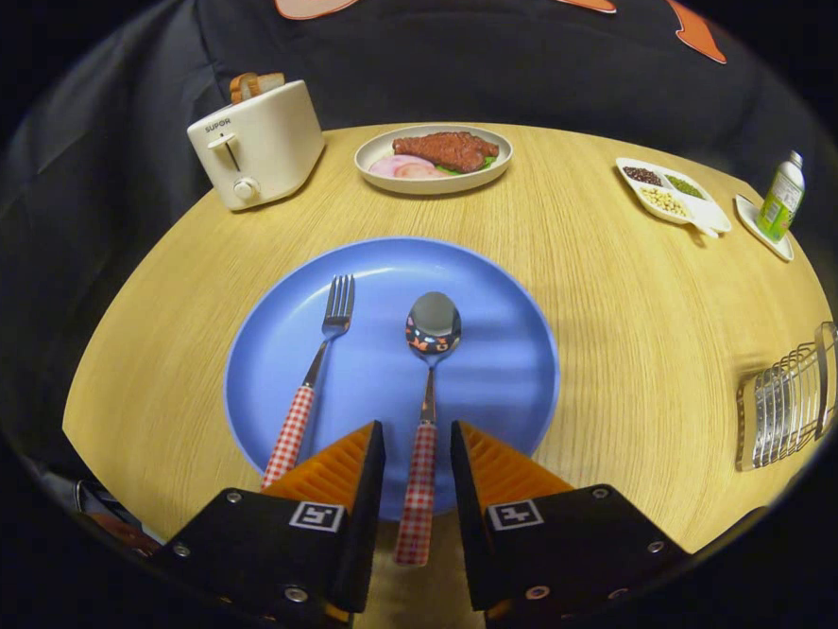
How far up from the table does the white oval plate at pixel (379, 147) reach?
0.026 meters

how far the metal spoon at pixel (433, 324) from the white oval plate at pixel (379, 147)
0.358 meters

